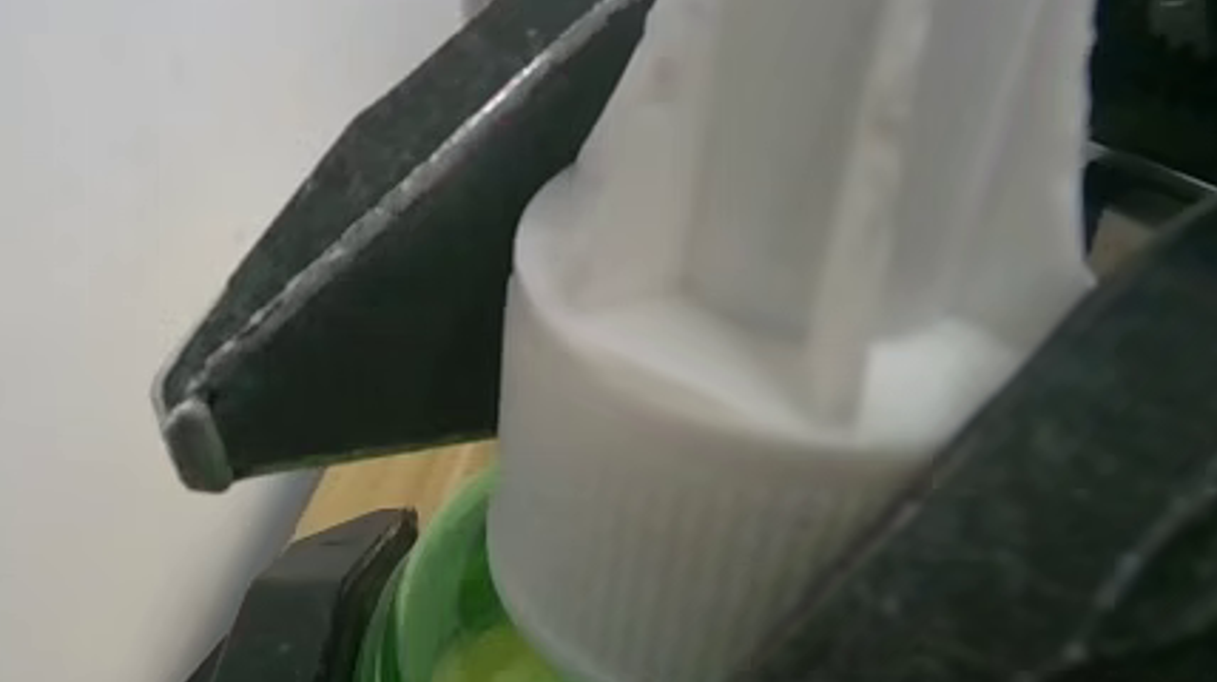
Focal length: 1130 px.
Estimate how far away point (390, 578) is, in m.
0.07
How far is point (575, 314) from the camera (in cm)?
5.3
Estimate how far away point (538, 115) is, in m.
0.06
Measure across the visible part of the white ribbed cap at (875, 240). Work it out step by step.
True size ≈ 2.9 cm
Endpoints: (540, 198), (1081, 267)
Size in the image = √((1081 − 540)² + (267 − 198)²) = 545 px
